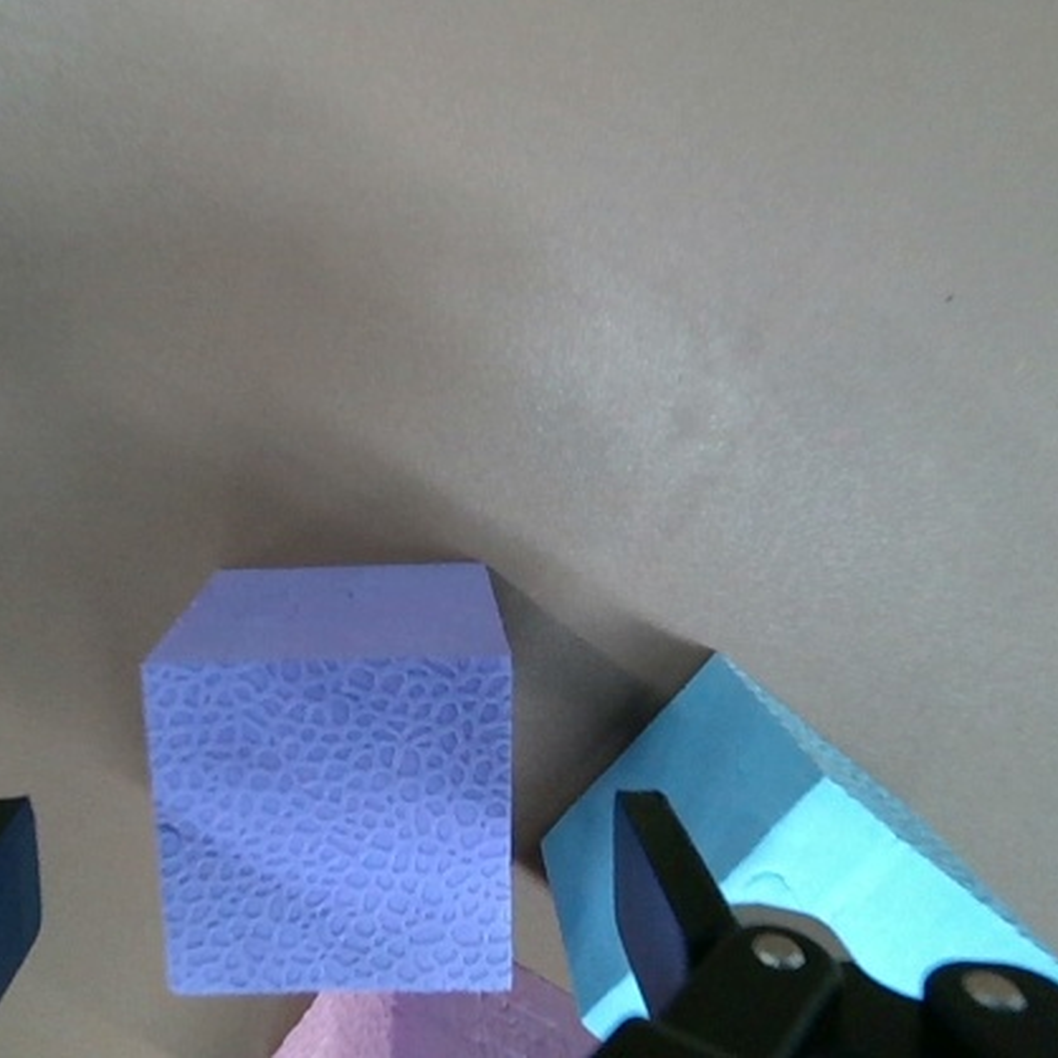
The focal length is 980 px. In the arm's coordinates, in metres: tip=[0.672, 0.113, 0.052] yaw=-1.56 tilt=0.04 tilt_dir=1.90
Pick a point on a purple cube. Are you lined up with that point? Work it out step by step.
Purple cube: at (325, 704)
Going straight down, the gripper lands at: (326, 811)
Gap right in the image ≈ 0.000 m
Gap up in the image ≈ 0.020 m
Image right, in the arm's axes = (cos(yaw), sin(yaw)) = (cos(-1.56), sin(-1.56)) = (0.011, -1.000)
Image up, in the arm's axes = (-sin(yaw), cos(yaw)) = (1.000, 0.011)
Move = gap right * image right + gap up * image up = 0.000 * (0.011, -1.000) + 0.020 * (1.000, 0.011) = (0.020, 0.000) m
New position = tip + move = (0.672, 0.113) + (0.020, 0.000) = (0.692, 0.113) m
Distance to move = sqrt(0.020^2 + 0.000^2) = 0.02000 m
Lined up (within 0.02 m)? 0.02000 >= 0.02, so no
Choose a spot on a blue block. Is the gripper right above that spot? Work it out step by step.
Blue block: at (793, 828)
Going straight down, the gripper lands at: (326, 811)
Gap right in the image ≈ 0.079 m
Gap up in the image ≈ -0.004 m
Image right, in the arm's axes = (cos(yaw), sin(yaw)) = (cos(-1.56), sin(-1.56)) = (0.011, -1.000)
Image up, in the arm's axes = (-sin(yaw), cos(yaw)) = (1.000, 0.011)
Move = gap right * image right + gap up * image up = 0.079 * (0.011, -1.000) + (-0.004) * (1.000, 0.011) = (-0.003, -0.079) m
New position = tip + move = (0.672, 0.113) + (-0.003, -0.079) = (0.669, 0.034) m
Distance to move = sqrt((-0.003)^2 + (-0.079)^2) = 0.079 m
Lined up (within 0.02 m)? 0.079 >= 0.02, so no
